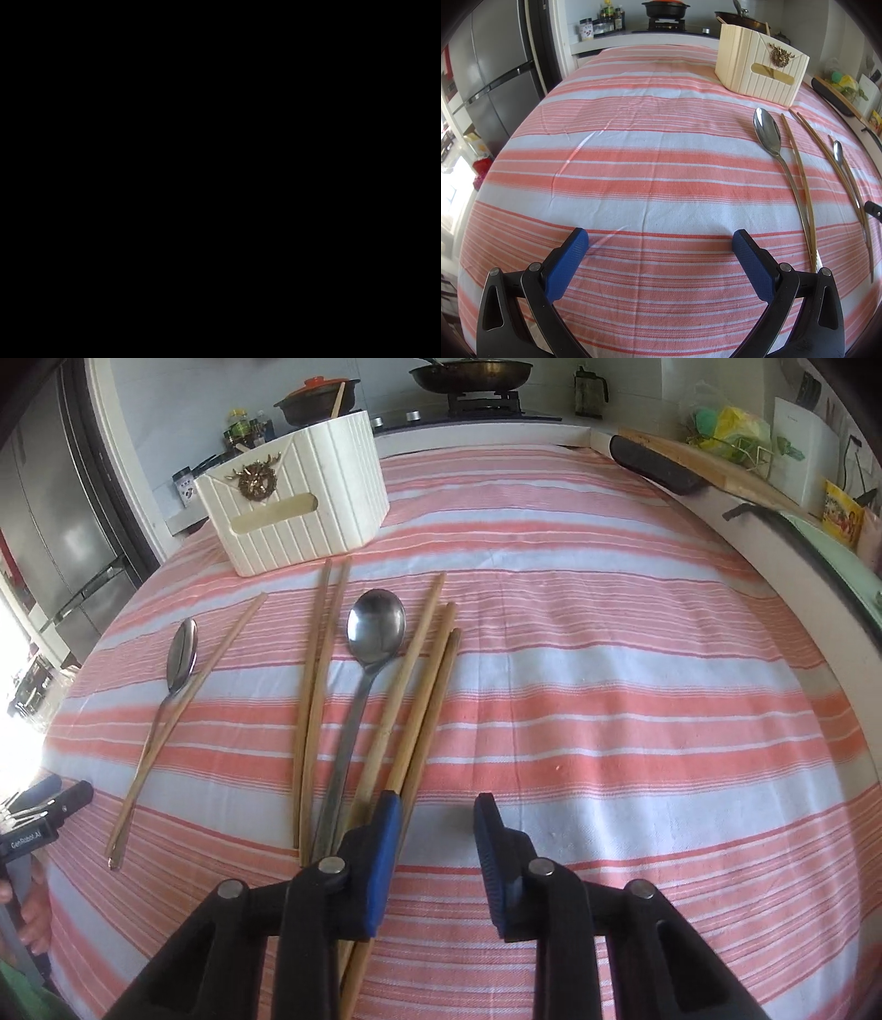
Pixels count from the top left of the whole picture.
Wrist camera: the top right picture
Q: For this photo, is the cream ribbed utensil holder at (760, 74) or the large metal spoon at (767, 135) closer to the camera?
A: The large metal spoon
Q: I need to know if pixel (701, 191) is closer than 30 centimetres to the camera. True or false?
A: True
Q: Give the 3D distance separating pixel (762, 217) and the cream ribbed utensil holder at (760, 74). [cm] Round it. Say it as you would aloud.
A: Twenty-five centimetres
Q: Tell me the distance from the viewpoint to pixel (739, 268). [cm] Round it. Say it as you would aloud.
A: Nine centimetres
